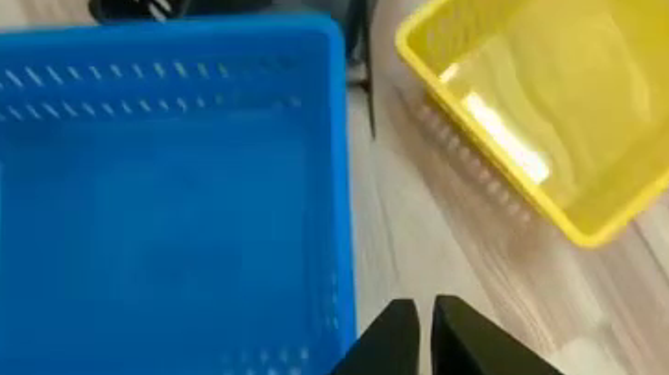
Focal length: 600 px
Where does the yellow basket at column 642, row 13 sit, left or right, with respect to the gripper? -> right
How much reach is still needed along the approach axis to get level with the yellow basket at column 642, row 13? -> 0.213 meters
